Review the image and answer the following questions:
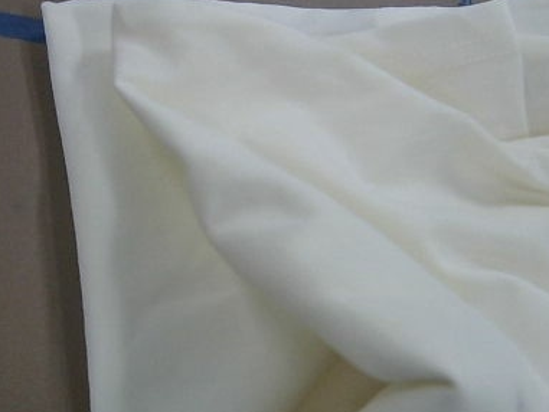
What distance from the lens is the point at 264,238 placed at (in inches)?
7.85

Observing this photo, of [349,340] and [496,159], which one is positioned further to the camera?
[496,159]

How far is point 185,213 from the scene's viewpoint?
0.22 meters

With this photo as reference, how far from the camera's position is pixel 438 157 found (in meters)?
0.27

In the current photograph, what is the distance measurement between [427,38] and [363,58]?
3.6 cm

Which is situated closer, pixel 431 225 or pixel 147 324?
pixel 147 324

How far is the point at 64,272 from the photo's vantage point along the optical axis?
0.664 feet

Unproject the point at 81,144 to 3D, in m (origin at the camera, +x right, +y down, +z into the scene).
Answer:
(-0.063, -0.020, 0.215)

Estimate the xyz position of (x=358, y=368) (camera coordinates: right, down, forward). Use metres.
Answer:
(0.025, 0.049, 0.205)

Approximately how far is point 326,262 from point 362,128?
0.08m

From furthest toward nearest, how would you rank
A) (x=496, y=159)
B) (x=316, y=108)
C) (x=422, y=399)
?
1. (x=496, y=159)
2. (x=316, y=108)
3. (x=422, y=399)

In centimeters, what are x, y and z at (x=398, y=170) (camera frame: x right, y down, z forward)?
(4.7, -1.3, 25.8)

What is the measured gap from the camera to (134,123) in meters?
0.22

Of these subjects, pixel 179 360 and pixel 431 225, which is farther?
pixel 431 225

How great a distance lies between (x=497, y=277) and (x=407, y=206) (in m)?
0.04

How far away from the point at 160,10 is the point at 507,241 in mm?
159

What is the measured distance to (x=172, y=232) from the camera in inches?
8.49

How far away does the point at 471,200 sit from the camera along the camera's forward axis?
269mm

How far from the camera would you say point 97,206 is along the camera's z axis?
210 millimetres

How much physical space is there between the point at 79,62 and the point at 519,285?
18.1 cm

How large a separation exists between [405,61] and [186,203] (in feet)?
0.40

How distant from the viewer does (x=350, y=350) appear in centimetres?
18.9

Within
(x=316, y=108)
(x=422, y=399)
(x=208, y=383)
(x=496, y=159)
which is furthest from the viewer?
(x=496, y=159)
